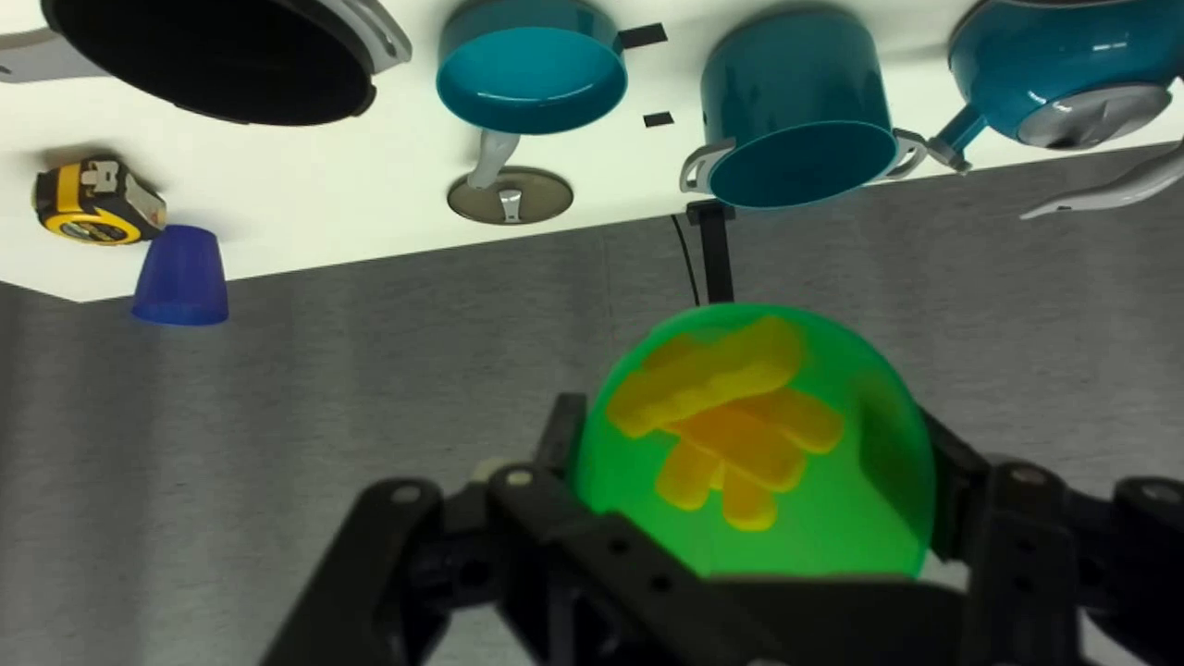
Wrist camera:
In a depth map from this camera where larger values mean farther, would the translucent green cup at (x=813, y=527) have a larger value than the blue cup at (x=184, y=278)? no
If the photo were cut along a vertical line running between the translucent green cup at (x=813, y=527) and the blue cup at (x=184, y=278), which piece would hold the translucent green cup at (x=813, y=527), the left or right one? right
